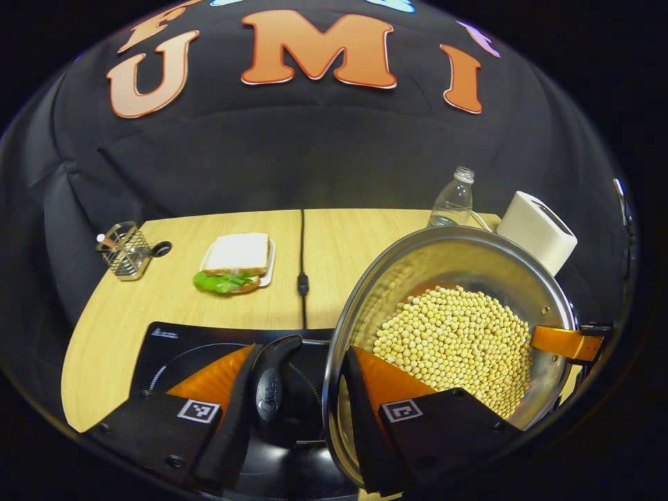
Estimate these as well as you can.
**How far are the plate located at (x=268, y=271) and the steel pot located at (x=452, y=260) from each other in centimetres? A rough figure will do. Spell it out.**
Twenty-five centimetres.

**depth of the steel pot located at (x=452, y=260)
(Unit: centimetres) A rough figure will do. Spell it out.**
Twenty-one centimetres.

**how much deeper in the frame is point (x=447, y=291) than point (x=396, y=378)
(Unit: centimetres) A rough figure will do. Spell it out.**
Twelve centimetres.

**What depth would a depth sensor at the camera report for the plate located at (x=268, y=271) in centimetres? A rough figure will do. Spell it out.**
Thirty-two centimetres.

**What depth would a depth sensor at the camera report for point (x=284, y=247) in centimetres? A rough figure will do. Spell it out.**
Thirty-seven centimetres.

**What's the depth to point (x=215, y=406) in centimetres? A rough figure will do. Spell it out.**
Six centimetres.

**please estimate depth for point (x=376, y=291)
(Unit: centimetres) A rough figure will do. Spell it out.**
Seventeen centimetres.

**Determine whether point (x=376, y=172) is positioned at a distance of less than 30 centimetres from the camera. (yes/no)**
No.

